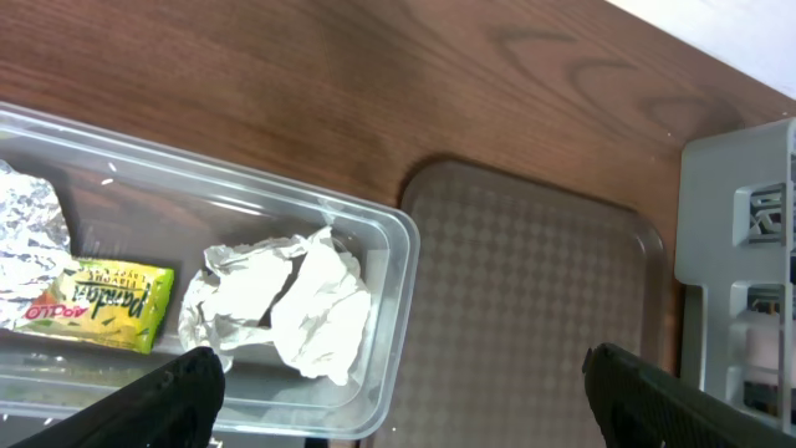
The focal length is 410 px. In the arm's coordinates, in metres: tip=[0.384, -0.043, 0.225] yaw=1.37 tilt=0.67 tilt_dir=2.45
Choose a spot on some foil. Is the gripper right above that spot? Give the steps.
Foil: pixel (34, 232)
Where the gripper would land: (298, 306)
Error right in the picture ≈ -0.162 m
Error up in the picture ≈ 0.047 m
Picture right, in the arm's axes = (cos(yaw), sin(yaw)) = (cos(1.37), sin(1.37)) = (0.199, 0.980)
Picture up, in the arm's axes = (-sin(yaw), cos(yaw)) = (-0.980, 0.199)
Move = error right * picture right + error up * picture up = -0.162 * (0.199, 0.980) + 0.047 * (-0.980, 0.199) = (-0.078, -0.149) m
Target = tip + move = (0.384, -0.043) + (-0.078, -0.149) = (0.306, -0.192) m
Distance to move = sqrt((-0.078)^2 + (-0.149)^2) = 0.168 m
Lined up (within 0.02 m)? 0.168 >= 0.02, so no
